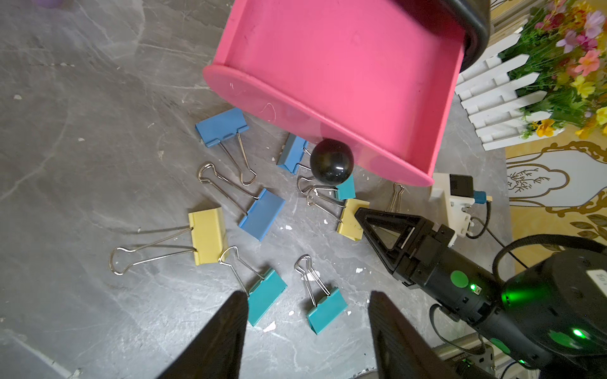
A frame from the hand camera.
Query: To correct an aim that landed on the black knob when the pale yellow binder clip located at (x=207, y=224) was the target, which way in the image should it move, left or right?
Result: Left.
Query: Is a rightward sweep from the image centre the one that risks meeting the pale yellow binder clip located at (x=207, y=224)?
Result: No.
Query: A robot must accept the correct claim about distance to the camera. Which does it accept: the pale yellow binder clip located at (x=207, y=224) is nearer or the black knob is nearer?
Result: The black knob is nearer.
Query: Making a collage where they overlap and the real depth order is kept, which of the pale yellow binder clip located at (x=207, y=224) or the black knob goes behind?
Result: The pale yellow binder clip.
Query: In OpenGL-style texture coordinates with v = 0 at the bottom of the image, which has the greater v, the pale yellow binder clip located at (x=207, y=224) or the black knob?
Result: The black knob.
